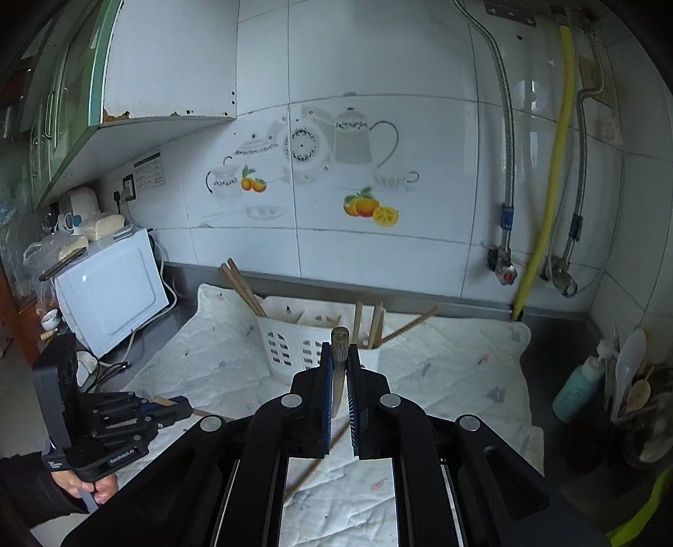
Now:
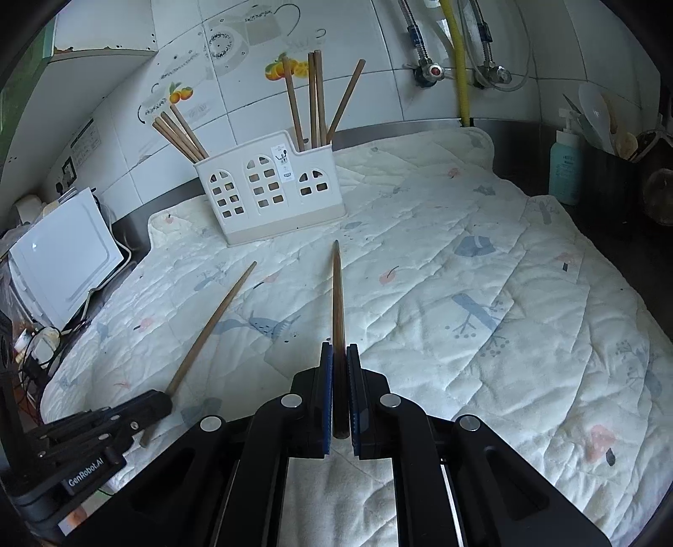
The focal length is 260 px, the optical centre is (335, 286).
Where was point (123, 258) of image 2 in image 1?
[168, 302]
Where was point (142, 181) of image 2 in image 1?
[201, 245]
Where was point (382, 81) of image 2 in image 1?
[455, 254]
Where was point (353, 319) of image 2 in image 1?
[344, 509]
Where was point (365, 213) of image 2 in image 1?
hidden
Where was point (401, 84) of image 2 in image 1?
[472, 262]
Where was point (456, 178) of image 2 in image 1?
[482, 364]
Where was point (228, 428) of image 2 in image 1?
on the gripper
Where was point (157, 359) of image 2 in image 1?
hidden
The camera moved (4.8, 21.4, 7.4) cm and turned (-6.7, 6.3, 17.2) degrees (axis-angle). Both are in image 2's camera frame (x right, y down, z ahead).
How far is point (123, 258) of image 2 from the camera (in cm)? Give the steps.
Match in image 1: (168, 302)
Lens distortion: too large to triangulate
Estimated depth ~ 54.1 cm
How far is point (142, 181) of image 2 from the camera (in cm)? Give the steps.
Match in image 1: (201, 245)
Lens distortion: too large to triangulate
Estimated depth ~ 48.6 cm
